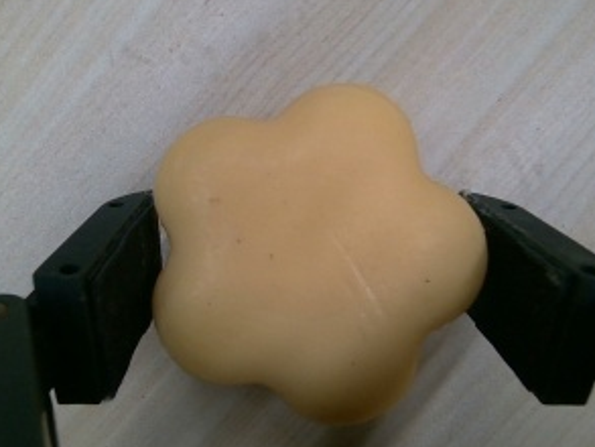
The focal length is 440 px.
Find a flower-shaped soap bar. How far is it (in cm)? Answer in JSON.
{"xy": [325, 265], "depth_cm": 7.3}
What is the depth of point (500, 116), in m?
0.11
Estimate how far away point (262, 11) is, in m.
0.11
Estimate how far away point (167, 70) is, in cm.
11.1
